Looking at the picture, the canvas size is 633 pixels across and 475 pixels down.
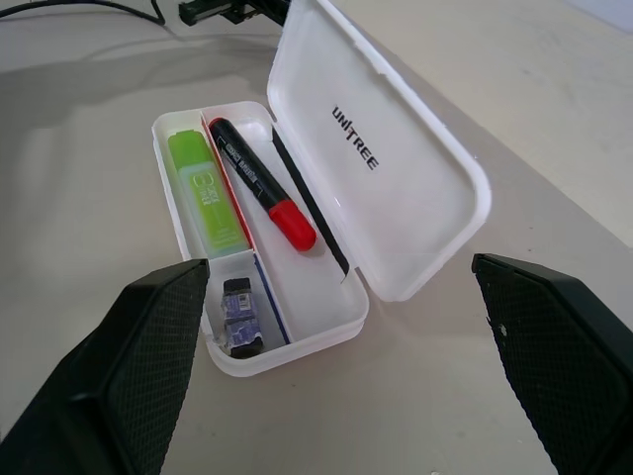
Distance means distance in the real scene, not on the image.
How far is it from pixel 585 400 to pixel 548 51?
583mm

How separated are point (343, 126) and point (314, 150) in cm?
4.2

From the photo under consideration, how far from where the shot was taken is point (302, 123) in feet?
0.957

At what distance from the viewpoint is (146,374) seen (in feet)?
0.213

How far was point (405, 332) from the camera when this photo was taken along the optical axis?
0.738ft

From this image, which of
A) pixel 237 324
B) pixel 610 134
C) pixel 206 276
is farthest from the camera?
pixel 610 134

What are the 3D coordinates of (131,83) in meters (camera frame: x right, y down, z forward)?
(-0.161, -0.138, 0.345)

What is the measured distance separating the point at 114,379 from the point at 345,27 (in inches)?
8.96

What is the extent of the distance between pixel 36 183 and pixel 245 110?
165 mm

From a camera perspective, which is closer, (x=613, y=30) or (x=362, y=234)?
(x=362, y=234)

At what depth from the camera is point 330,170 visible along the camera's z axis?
27.0 cm

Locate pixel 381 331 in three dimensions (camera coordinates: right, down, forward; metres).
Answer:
(0.041, 0.054, 0.225)

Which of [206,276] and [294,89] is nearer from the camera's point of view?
[206,276]

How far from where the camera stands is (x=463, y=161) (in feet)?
0.526

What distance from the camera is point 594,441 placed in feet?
0.198

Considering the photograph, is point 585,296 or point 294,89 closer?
point 585,296

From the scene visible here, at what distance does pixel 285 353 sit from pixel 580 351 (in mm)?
156

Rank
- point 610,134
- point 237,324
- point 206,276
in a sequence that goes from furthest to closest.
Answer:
point 610,134 > point 237,324 > point 206,276

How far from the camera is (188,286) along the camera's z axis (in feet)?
0.287

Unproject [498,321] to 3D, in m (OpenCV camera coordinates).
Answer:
(0.044, 0.020, 0.090)

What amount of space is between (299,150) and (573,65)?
1.374 ft

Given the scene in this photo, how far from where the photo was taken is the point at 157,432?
6.9 cm

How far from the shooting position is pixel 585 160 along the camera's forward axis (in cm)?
36.2
